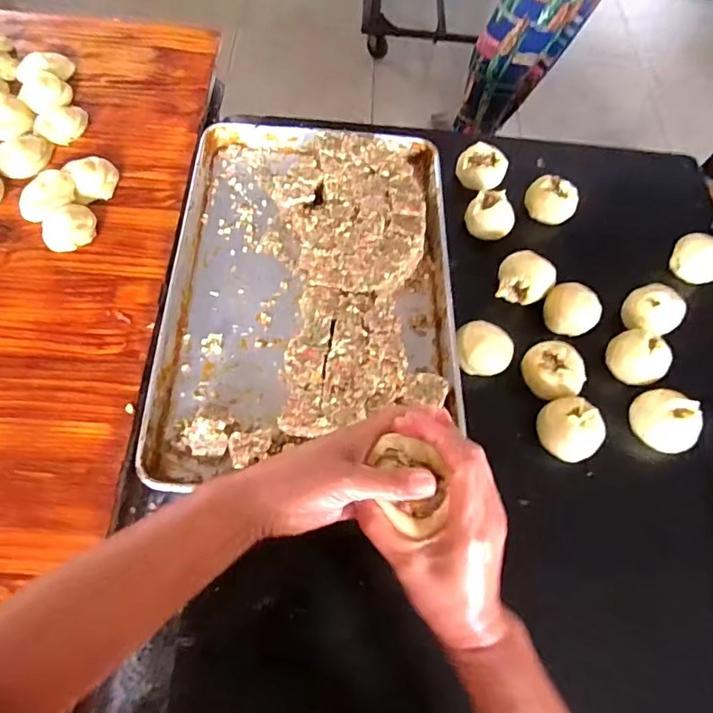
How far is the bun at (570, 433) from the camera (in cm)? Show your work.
Edges: (535, 429), (606, 429)
Real span ≈ 9.2 cm
Span in pixels = 606 - 535 = 71 px
Focal length ≈ 500 px
Depth = focal length · real span / span in pixels = 500 · 9.2 / 71 = 64.8 cm
